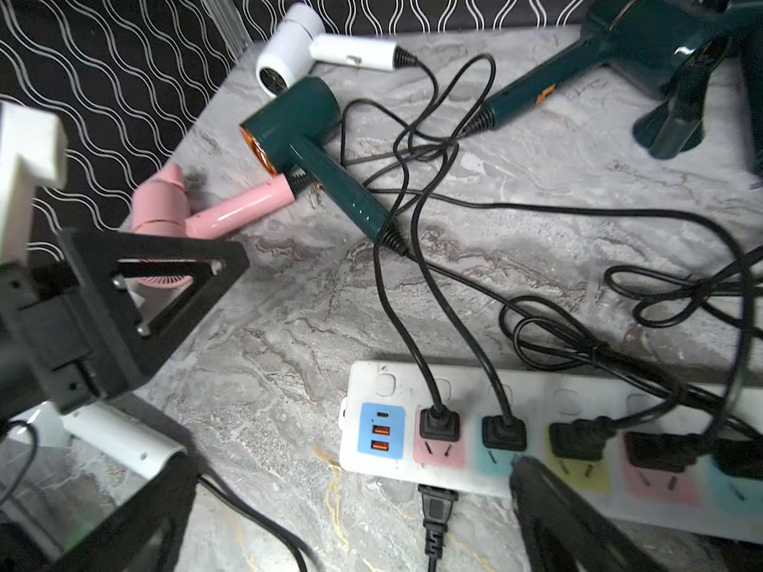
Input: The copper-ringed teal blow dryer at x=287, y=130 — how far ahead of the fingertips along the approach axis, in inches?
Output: Approximately 14.6 inches.
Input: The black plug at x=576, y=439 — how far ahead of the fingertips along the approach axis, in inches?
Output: Approximately 3.2 inches.
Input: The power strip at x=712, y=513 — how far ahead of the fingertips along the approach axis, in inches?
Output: Approximately 2.1 inches.
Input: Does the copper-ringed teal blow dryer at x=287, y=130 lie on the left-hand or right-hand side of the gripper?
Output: For the copper-ringed teal blow dryer at x=287, y=130, it's left.
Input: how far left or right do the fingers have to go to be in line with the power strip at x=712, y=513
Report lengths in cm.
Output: Something like 19.7 centimeters right.
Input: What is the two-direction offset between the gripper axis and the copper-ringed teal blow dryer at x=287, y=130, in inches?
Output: The in-plane displacement from the gripper axis to the copper-ringed teal blow dryer at x=287, y=130 amounts to 3.4 inches left and 2.8 inches up.
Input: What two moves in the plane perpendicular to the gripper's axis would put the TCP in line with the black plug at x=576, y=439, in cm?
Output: In the gripper's frame, pointing the fingers straight at the black plug at x=576, y=439 calls for a shift of 13.4 centimeters right and 7.8 centimeters down.
